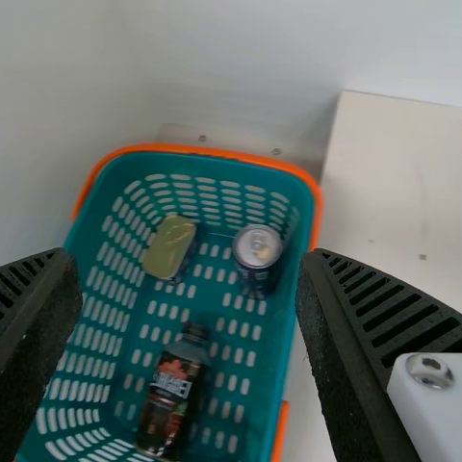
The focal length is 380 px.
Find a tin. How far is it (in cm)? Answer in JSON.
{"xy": [169, 246], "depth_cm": 56.0}
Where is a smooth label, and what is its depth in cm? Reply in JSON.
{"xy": [172, 385], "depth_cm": 45.9}
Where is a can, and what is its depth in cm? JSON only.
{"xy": [257, 252], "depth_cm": 43.0}
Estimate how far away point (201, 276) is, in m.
0.58
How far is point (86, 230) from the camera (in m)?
0.43
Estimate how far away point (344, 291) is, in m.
0.10
